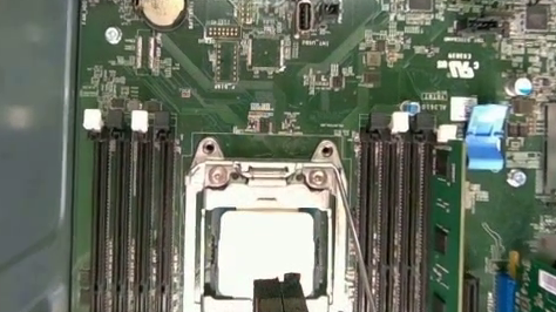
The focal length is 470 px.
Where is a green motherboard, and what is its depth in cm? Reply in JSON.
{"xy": [279, 60], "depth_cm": 22.1}
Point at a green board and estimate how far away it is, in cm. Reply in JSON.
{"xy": [235, 75], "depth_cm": 22.0}
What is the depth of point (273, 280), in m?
0.154
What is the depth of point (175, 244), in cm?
21.7
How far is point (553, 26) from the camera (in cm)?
22.5
